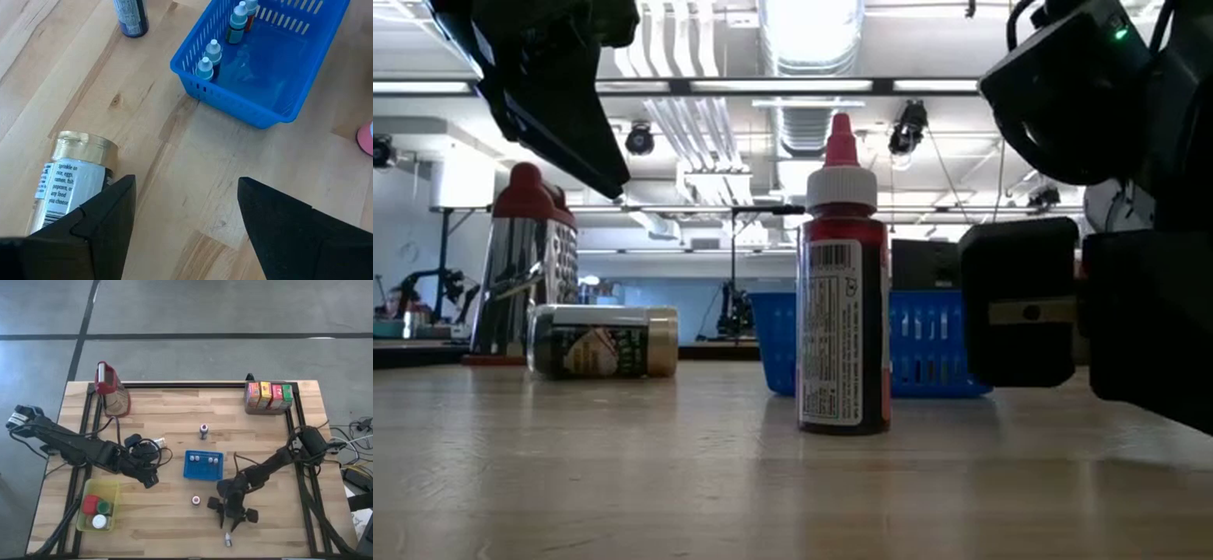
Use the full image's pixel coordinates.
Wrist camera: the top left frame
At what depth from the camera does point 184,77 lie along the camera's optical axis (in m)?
0.219

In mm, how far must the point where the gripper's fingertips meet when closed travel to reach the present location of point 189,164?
138

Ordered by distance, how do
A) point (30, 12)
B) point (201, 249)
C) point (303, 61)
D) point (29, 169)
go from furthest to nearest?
point (30, 12)
point (303, 61)
point (29, 169)
point (201, 249)

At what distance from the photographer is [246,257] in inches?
8.71

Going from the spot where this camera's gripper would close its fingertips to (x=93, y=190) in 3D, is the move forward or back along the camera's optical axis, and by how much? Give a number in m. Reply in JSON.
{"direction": "forward", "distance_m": 0.081}

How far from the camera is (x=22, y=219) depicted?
22.7cm

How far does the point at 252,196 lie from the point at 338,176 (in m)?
0.194

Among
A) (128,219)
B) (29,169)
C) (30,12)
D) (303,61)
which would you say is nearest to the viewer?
(128,219)

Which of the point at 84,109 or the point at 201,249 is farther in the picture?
the point at 84,109

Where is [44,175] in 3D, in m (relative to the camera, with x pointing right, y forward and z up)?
(-0.113, 0.190, -0.028)

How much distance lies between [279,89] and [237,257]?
0.173 metres

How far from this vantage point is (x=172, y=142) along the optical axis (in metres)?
0.256

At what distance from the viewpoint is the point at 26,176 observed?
24.1 centimetres

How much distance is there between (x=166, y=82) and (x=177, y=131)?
0.196ft

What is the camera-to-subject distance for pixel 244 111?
0.232 m

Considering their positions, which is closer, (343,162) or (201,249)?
(201,249)

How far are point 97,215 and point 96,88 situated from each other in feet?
0.773

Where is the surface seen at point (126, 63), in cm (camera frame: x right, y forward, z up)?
(-7.0, 28.7, 8.9)

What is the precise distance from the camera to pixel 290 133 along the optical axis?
0.261 meters

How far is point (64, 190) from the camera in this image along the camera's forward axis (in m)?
0.180

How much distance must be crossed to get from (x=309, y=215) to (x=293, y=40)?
10.73 inches

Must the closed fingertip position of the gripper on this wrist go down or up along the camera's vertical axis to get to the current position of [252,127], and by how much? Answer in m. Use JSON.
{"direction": "up", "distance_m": 0.033}

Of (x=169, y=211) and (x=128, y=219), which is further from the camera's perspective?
(x=169, y=211)

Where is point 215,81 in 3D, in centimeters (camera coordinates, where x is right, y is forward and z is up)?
(3.1, 27.8, 6.4)

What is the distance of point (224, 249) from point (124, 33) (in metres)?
0.259

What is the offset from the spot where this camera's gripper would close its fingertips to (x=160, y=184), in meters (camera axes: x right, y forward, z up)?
(-0.026, 0.131, -0.022)

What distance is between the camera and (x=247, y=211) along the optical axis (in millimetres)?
98
